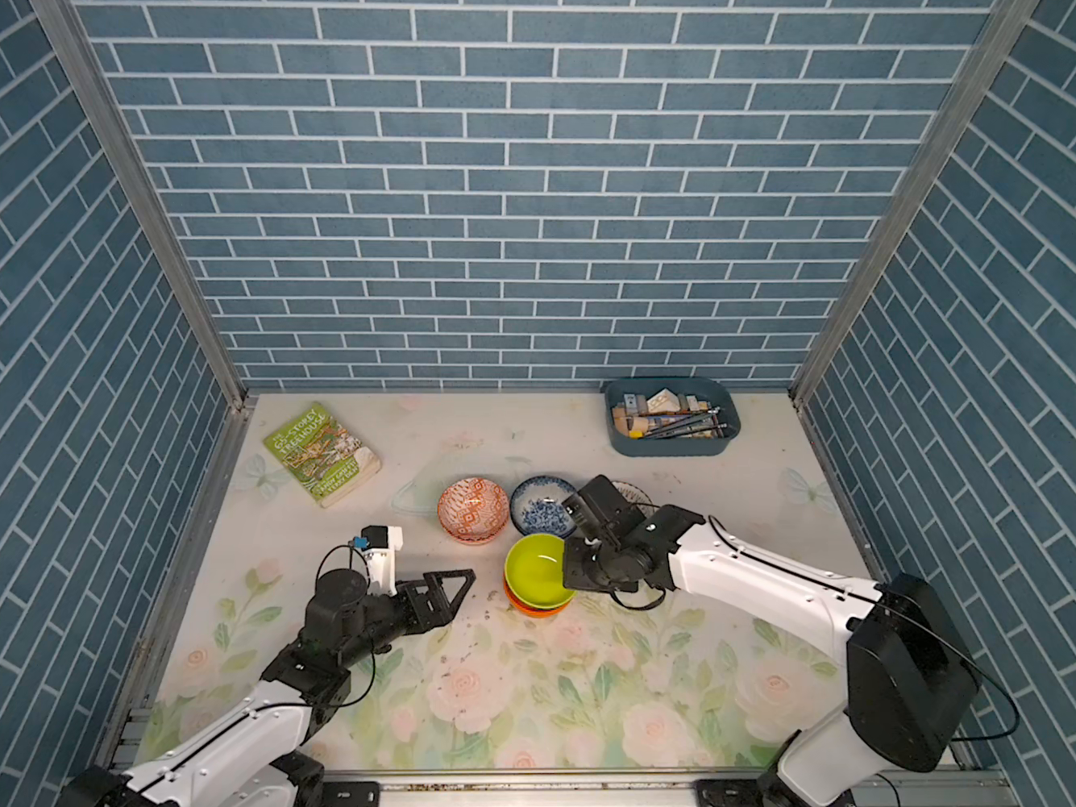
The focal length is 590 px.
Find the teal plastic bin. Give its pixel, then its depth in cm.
(644, 417), 114.8 cm
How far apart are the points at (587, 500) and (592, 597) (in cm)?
31.6
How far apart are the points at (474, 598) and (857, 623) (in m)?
0.587
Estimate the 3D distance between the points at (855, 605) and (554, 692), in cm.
48.2
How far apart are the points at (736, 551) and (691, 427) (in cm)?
61.7
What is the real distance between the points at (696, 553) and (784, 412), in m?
0.781
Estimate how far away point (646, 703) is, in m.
0.845
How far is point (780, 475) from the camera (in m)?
1.109
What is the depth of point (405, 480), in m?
1.087
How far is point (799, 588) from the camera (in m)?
0.508
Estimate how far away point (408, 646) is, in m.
0.895
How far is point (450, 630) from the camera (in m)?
0.908
